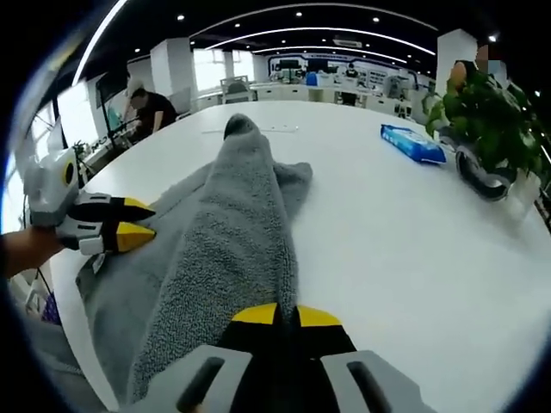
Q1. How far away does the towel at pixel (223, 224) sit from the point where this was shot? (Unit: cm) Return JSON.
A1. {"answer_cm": 13.2}

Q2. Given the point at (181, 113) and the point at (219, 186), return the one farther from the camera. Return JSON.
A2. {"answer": "point at (181, 113)"}

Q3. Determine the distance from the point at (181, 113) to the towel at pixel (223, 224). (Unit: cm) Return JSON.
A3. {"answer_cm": 234.0}

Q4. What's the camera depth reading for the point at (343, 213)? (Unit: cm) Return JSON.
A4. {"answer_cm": 19.1}

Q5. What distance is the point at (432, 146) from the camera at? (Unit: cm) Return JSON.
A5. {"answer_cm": 28.3}

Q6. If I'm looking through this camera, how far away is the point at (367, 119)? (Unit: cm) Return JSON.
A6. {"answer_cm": 55.2}

